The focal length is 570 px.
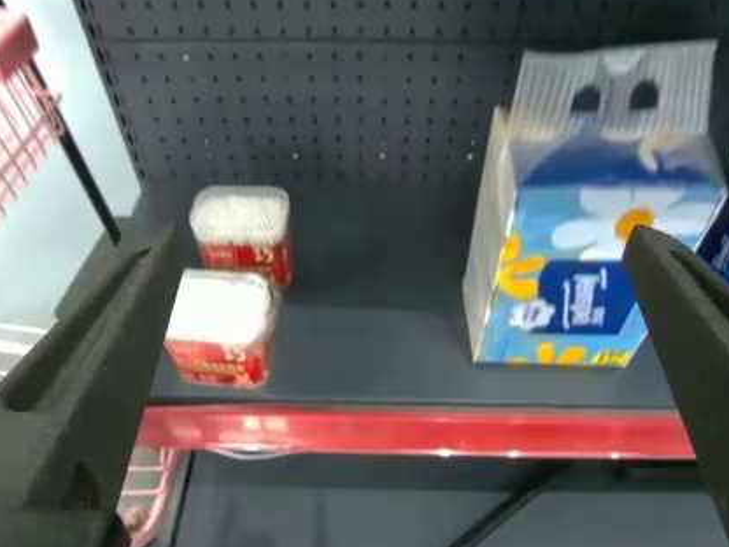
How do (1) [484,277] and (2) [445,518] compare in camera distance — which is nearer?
(1) [484,277]

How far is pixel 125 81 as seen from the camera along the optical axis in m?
0.583

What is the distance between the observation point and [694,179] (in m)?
0.356

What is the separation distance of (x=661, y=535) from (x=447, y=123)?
25.10 inches

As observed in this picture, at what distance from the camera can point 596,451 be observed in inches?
19.44

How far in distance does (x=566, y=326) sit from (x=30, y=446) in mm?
432

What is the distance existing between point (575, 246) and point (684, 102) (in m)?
0.112

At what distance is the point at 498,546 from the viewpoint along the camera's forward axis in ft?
2.581

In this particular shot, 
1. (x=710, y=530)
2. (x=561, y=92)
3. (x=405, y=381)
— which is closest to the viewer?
(x=561, y=92)

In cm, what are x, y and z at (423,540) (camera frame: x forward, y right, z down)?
(79.9, 8.0, 36.8)

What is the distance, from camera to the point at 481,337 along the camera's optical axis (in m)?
0.471

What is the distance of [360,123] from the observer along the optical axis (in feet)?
2.018

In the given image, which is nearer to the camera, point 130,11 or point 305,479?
point 130,11

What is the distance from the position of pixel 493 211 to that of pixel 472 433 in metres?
0.190

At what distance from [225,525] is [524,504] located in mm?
424

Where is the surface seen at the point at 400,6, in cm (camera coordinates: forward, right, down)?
(51.9, 3.2, -24.4)

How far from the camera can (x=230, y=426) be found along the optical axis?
1.603ft

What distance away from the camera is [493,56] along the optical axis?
0.557 metres

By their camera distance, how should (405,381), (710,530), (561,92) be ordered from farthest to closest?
(710,530) → (405,381) → (561,92)

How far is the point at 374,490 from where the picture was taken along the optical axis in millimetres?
840

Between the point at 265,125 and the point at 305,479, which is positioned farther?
the point at 305,479

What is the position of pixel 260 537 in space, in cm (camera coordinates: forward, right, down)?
(80.5, -14.6, 36.8)

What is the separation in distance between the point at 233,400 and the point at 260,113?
306mm
